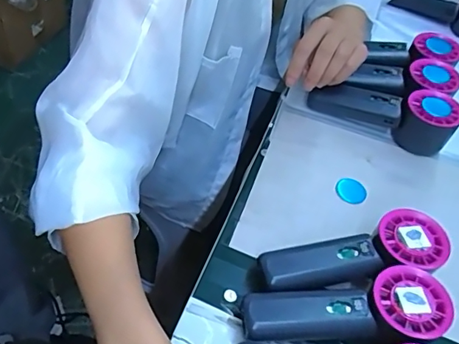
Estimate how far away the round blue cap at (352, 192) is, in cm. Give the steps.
Endpoints: (334, 191), (366, 191)
True size: about 3.4 cm
Size in pixels = 366 - 334 = 32 px
Focal length: about 460 px
Depth = focal length * true size / size in pixels = 460 * 3.4 / 32 = 48.9 cm
